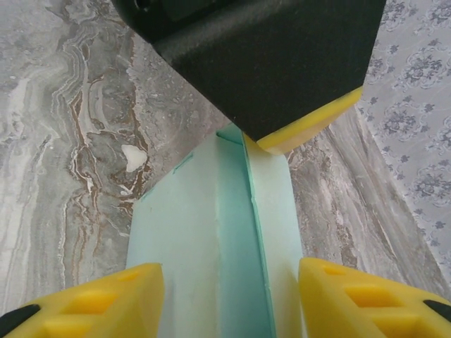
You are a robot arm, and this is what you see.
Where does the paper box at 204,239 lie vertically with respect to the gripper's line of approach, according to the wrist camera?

Up 0.5 cm

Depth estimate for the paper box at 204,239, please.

10.1 cm

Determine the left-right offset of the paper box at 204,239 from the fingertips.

Left 0.9 cm

